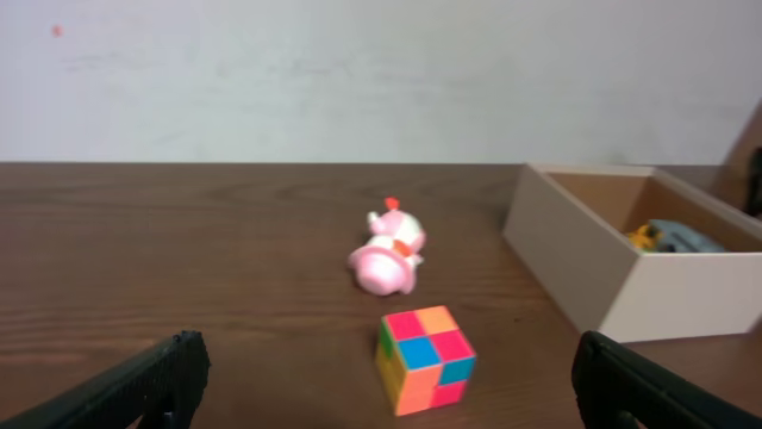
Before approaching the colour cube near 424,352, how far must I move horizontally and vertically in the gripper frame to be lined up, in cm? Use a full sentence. To center the colour cube near 424,352 on the tool axis, the gripper moves 3cm right and 12cm down.
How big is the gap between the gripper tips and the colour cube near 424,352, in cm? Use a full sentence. The distance from the fingertips to the colour cube near 424,352 is 17cm.
